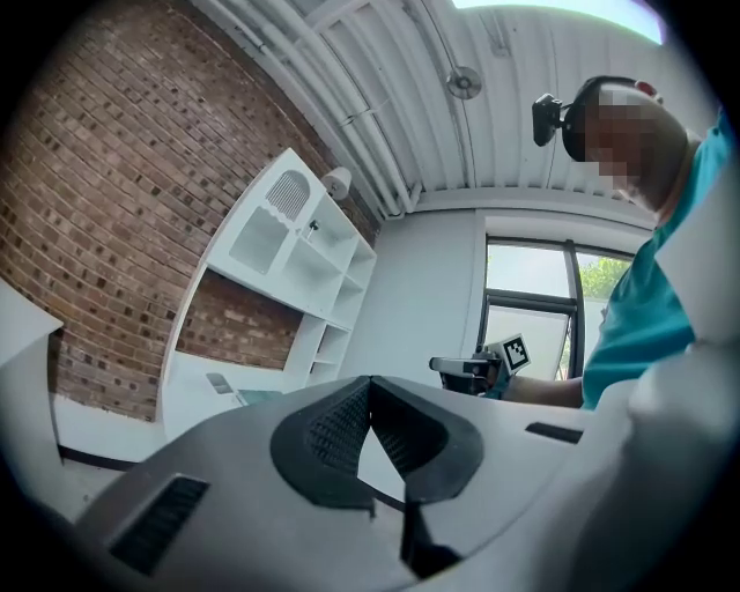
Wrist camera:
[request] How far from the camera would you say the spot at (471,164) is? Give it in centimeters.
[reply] About 126.3 cm from the camera.
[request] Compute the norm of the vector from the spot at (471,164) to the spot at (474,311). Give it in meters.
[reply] approx 1.351 m
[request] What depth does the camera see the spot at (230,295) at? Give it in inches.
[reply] About 31.9 in.
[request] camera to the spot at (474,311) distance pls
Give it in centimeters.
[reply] 119.9 cm or so.
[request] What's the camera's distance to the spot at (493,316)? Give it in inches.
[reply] 55.9 in or so.
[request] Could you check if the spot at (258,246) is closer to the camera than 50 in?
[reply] yes
